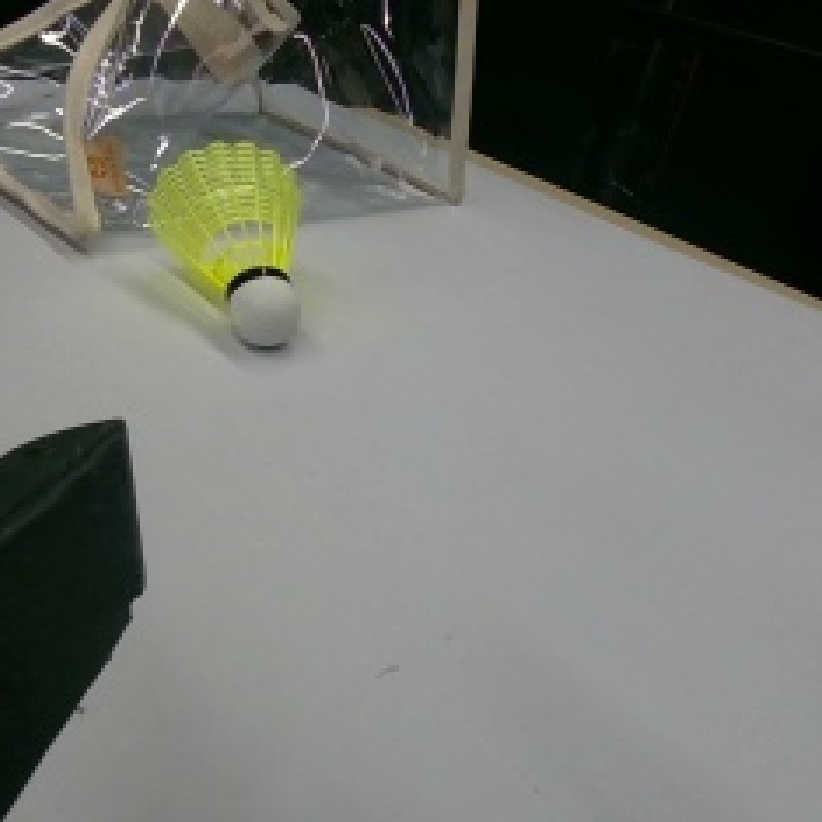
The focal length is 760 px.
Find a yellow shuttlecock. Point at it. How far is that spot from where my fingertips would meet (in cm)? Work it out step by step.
Where the fingertips would meet: pixel (498, 460), depth ≈ 11.2 cm
Yellow shuttlecock: pixel (225, 194), depth ≈ 30.0 cm
Forward = object depth − fingertip depth = 30.0 − 11.2 = 18.8 cm
Right of the fingertips ≈ -9.3 cm
Down from the fingertips ≈ -9.1 cm
Straight-line distance = √(forward² + right² + down²) = √(18.8² + (-9.3)² + (-9.1)²) = 22.9 cm
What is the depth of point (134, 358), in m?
0.269
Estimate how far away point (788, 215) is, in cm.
152.4
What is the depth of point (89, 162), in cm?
34.3
